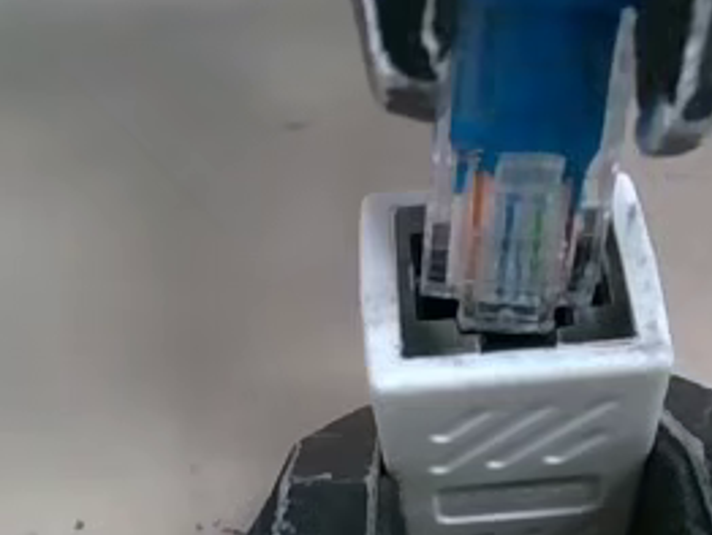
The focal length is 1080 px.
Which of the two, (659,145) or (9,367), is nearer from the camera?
(659,145)

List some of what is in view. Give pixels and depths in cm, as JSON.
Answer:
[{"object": "white coupler", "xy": [512, 427], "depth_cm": 7.4}]

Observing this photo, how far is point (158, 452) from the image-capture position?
9.6 centimetres

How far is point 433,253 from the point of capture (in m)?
0.075

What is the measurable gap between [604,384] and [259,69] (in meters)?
0.067

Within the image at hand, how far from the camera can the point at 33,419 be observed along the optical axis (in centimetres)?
9.9

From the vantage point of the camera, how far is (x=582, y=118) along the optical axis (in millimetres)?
66

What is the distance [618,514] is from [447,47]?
0.041 metres

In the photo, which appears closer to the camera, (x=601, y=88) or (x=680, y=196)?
(x=601, y=88)

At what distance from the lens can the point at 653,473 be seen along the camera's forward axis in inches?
3.08

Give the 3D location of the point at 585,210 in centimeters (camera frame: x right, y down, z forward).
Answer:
(1.5, -0.4, 7.0)

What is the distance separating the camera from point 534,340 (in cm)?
7.5

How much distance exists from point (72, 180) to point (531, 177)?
0.206ft

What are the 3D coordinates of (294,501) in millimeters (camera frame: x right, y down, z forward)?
(-4, 17, 76)

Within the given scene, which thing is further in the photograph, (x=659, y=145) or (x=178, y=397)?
(x=178, y=397)

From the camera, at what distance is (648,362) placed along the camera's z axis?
0.231ft

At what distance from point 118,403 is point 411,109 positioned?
0.159ft

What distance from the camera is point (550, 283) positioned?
72 mm
